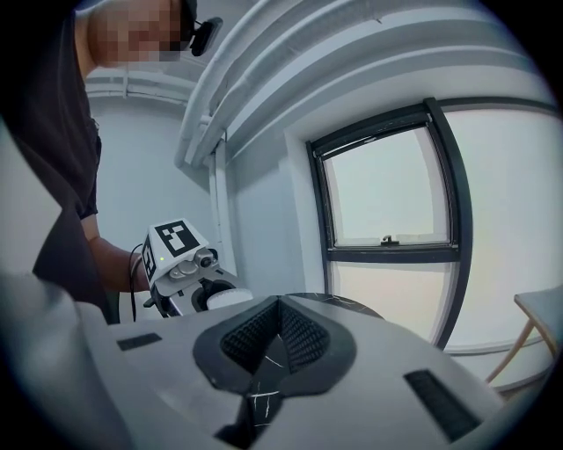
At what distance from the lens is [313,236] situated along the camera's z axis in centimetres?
88.4

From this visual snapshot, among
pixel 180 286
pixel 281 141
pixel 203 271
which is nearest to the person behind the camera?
pixel 180 286

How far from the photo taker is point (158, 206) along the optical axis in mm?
1020

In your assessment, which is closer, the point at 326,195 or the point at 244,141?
the point at 326,195

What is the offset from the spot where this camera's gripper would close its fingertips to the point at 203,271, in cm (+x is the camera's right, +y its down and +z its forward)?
(-11.2, 1.2, 7.5)

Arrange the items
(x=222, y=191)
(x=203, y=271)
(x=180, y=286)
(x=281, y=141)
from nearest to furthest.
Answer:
(x=180, y=286) < (x=203, y=271) < (x=281, y=141) < (x=222, y=191)

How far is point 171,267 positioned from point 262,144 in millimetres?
1056

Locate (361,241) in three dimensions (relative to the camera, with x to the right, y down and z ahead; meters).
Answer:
(0.557, 0.090, 0.858)

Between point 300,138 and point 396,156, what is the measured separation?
2.177ft

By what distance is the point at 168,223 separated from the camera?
15.9 cm

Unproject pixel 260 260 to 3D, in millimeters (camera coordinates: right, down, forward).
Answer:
(-176, 267, 1084)

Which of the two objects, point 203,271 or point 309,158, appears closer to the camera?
point 203,271

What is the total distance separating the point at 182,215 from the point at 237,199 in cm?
61.7

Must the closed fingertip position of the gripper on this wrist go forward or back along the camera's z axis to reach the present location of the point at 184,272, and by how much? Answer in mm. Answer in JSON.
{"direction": "forward", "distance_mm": 46}

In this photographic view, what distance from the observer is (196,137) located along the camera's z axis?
41.58 inches

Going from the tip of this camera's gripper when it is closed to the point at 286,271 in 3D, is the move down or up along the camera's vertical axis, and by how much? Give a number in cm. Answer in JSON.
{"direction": "down", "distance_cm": 24.0}

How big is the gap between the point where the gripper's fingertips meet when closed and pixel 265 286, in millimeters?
1075

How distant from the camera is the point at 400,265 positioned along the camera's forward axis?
0.666 metres

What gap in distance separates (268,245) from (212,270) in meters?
0.798

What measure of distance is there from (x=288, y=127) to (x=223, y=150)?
2.158 ft

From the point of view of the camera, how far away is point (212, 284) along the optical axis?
0.600 ft

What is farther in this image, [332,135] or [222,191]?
[222,191]

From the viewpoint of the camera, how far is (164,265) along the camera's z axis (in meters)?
0.128

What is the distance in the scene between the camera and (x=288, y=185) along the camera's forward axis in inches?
31.00

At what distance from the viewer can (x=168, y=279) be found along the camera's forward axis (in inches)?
5.41

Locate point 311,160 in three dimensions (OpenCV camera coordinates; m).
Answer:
(0.224, -0.513, 0.927)

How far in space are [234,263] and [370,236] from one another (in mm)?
1084
